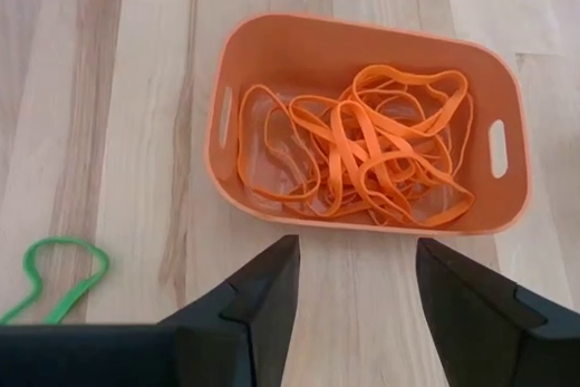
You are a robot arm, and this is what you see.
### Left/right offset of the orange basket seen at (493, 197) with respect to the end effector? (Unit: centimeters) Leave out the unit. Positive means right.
8

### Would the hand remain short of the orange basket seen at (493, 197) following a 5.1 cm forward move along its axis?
Yes.

